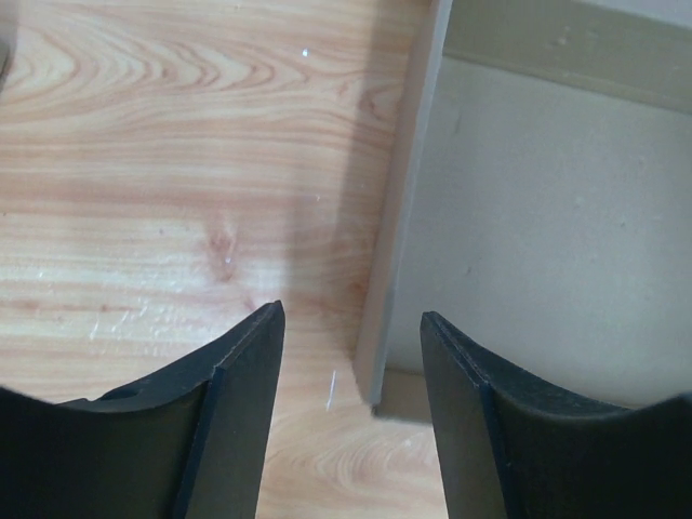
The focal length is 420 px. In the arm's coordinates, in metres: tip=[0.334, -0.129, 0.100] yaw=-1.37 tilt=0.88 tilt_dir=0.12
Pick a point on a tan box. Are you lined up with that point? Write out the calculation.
Tan box: pixel (536, 218)
Spot straight below the gripper: (338, 297)
Gap right in the picture: about 0.114 m
Gap up in the picture: about 0.047 m
Picture right, in the arm's axes = (cos(yaw), sin(yaw)) = (cos(-1.37), sin(-1.37)) = (0.199, -0.980)
Picture up, in the arm's axes = (-sin(yaw), cos(yaw)) = (0.980, 0.199)
Move = gap right * picture right + gap up * picture up = 0.114 * (0.199, -0.980) + 0.047 * (0.980, 0.199) = (0.069, -0.102) m
Target = tip + move = (0.334, -0.129) + (0.069, -0.102) = (0.403, -0.231) m
Length of the move = sqrt(0.069^2 + (-0.102)^2) = 0.123 m
Lined up (within 0.02 m)? 0.123 >= 0.02, so no
